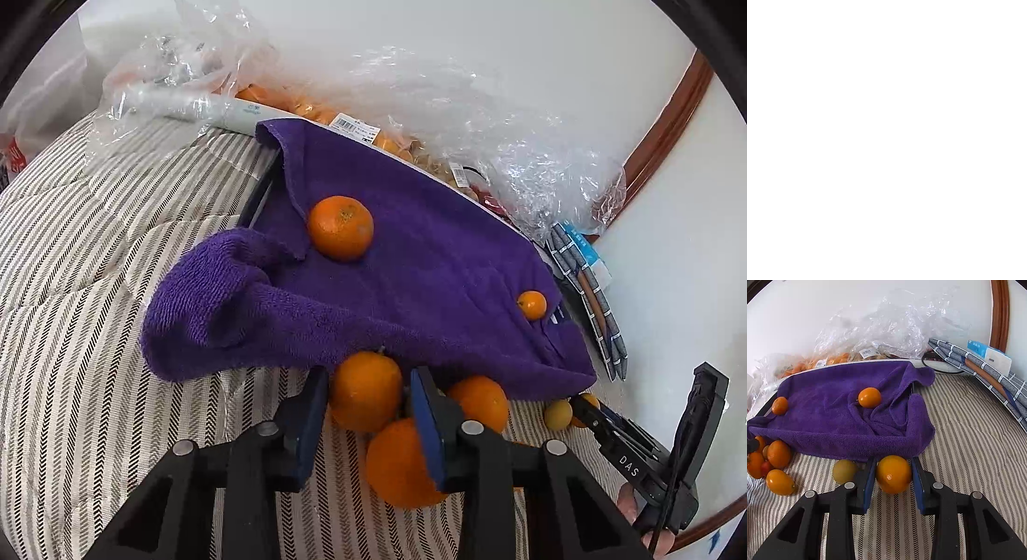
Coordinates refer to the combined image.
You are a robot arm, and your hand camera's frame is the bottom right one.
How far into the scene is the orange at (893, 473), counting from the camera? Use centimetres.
Approx. 9.4 centimetres
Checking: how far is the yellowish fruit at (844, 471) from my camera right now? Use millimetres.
Approx. 114 millimetres
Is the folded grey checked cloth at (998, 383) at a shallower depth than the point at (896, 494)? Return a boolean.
False
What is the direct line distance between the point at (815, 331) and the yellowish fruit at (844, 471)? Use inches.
Approx. 19.8 inches
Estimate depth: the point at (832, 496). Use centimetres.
Approx. 6.2 centimetres
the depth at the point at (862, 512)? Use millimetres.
Approx. 60 millimetres
